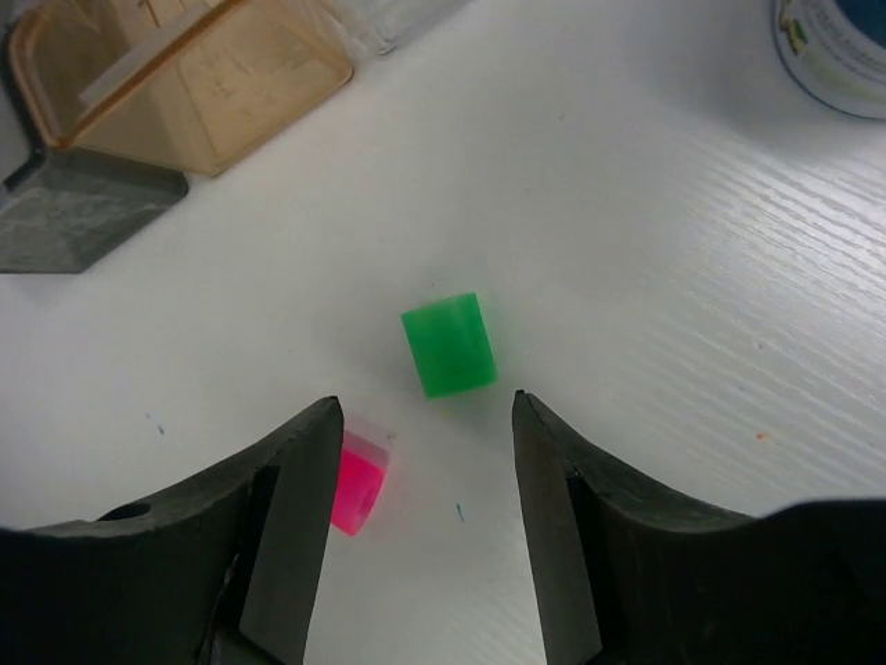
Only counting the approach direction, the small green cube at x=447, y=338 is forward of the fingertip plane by 0.033 m.
